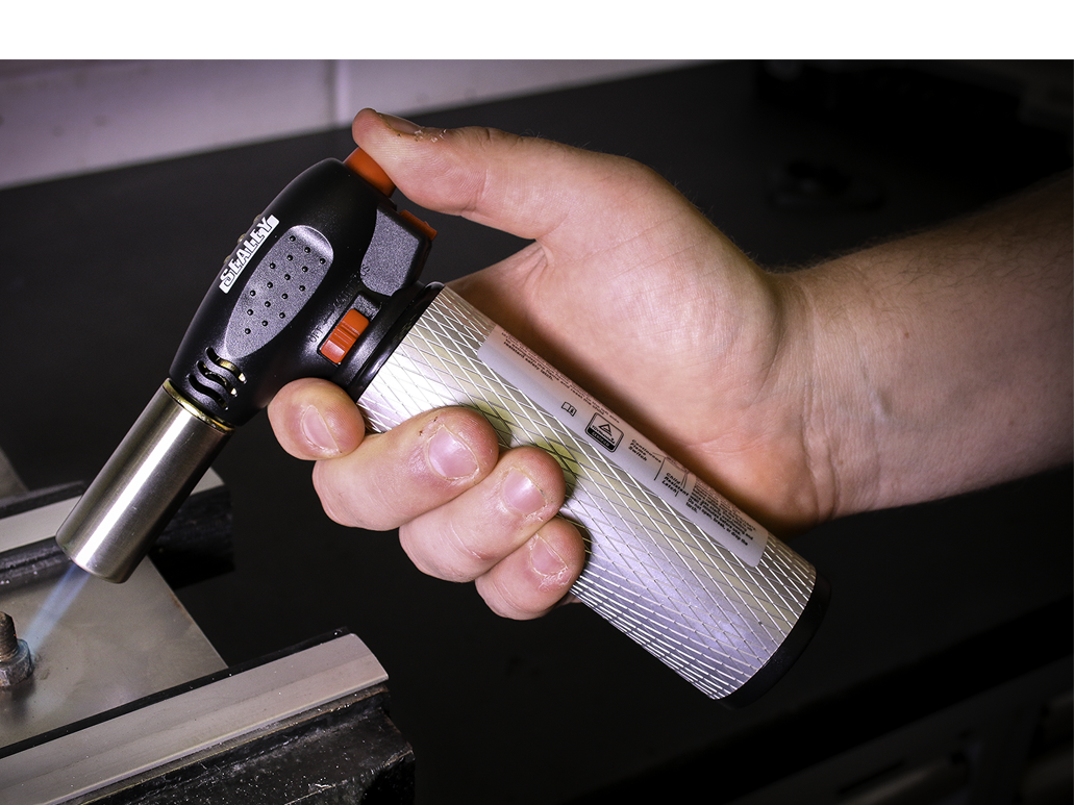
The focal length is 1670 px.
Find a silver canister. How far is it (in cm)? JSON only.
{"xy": [620, 506], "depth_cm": 42.4}
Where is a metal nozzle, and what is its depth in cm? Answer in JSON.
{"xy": [141, 487], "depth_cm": 41.3}
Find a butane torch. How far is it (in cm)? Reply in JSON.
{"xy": [432, 362], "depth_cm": 41.3}
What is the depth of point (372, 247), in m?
0.406
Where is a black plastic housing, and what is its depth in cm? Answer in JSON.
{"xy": [301, 295], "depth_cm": 40.3}
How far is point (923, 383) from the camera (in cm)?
52.9
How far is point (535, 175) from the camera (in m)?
0.461
